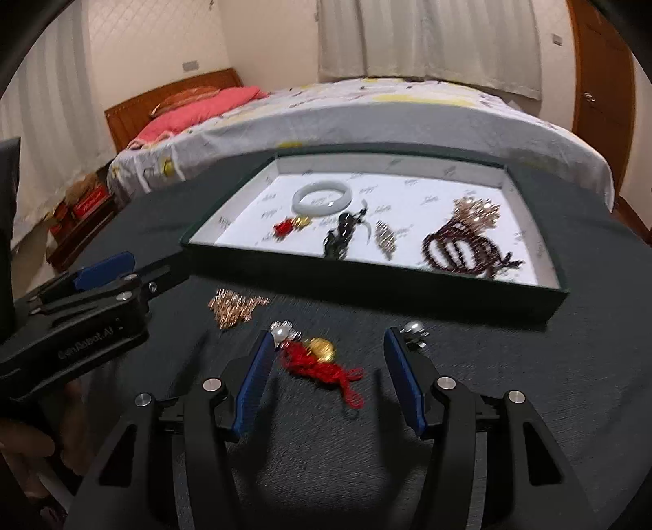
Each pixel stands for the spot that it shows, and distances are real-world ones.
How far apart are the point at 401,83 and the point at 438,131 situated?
102.2 cm

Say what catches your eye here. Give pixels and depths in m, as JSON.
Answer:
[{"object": "red charm", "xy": [321, 365], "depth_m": 0.137}]

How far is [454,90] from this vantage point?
33.52 inches

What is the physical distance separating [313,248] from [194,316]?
0.399 ft

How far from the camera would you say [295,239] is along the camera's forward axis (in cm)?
23.6

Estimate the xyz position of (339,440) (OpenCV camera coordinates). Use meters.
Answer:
(0.005, 0.090, 0.113)

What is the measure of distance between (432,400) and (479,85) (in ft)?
6.401

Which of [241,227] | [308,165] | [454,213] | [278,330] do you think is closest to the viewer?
[278,330]

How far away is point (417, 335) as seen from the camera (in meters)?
0.139

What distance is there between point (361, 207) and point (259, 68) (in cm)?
225.5

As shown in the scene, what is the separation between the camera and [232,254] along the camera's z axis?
189 millimetres

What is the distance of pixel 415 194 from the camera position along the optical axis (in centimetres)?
26.5

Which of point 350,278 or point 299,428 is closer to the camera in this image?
point 299,428

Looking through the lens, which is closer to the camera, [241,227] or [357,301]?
[357,301]

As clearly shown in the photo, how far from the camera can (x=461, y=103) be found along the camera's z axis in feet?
1.330

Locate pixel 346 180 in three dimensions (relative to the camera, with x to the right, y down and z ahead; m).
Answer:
(0.022, -0.122, 0.311)

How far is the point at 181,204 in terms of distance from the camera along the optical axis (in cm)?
36.3

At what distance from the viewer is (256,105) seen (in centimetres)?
98.2
